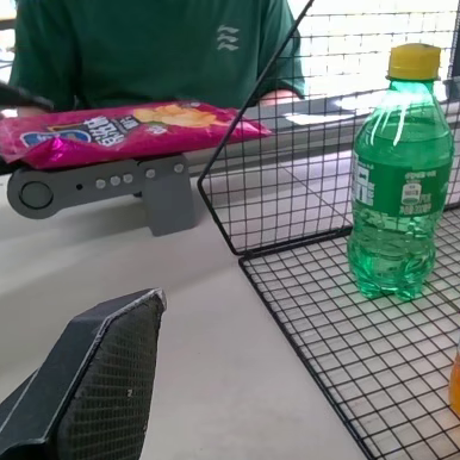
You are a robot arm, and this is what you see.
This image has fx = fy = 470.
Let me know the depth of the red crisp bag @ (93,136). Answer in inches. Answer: 15.4 in.
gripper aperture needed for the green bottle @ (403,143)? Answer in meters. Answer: 0.062 m.
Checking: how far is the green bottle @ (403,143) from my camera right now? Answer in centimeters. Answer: 29.3 cm.
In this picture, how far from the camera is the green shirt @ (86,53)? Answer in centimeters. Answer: 80.3 cm.
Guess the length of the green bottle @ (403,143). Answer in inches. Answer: 6.5 in.
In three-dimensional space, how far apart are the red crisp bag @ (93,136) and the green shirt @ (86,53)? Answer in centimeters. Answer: 52.6 cm.
